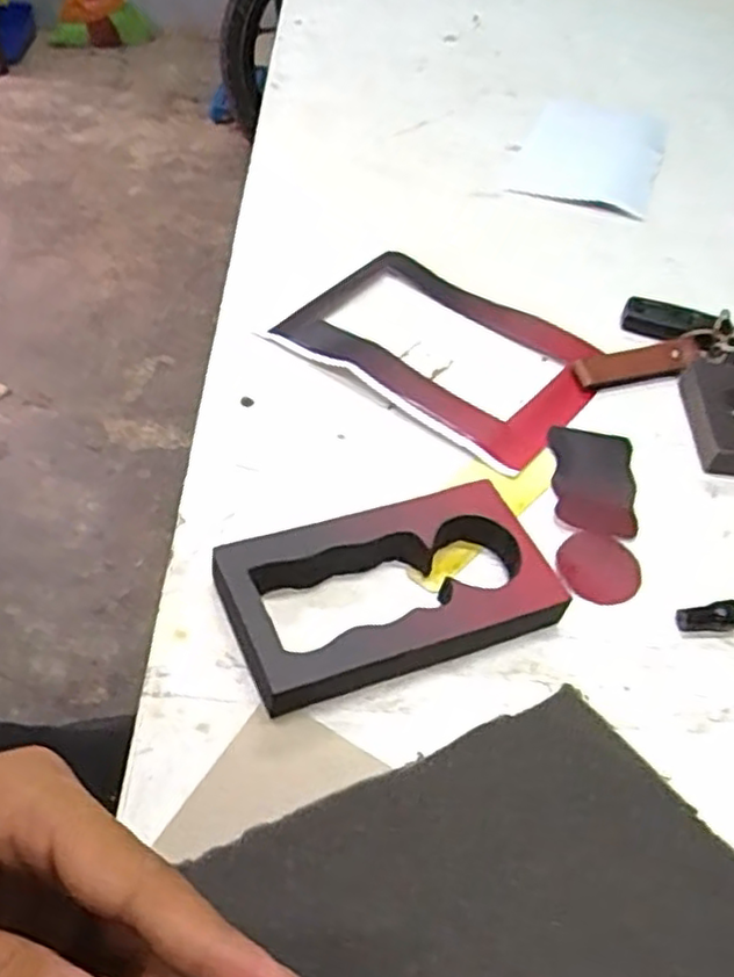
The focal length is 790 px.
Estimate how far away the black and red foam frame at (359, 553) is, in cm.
37.1
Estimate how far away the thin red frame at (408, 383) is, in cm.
50.6
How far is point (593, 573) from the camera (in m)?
0.39
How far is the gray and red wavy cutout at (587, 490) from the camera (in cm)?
43.4
